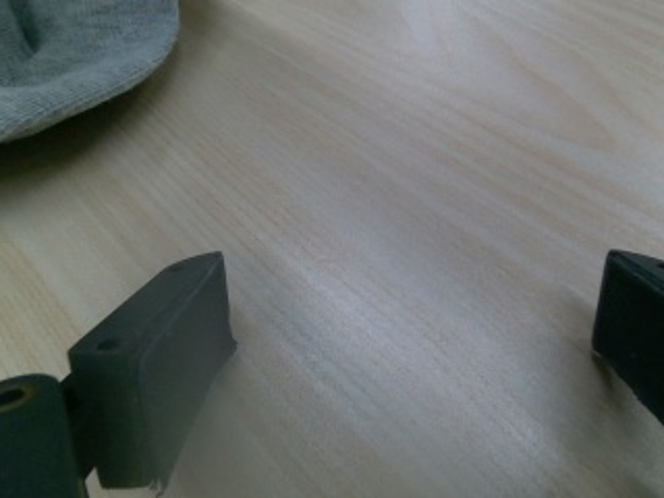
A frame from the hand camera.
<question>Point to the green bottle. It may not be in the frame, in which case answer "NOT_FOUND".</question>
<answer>NOT_FOUND</answer>
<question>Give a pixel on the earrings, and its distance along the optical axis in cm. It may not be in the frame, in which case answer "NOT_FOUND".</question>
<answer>NOT_FOUND</answer>
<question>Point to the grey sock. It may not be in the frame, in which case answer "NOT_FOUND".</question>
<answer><34, 52></answer>
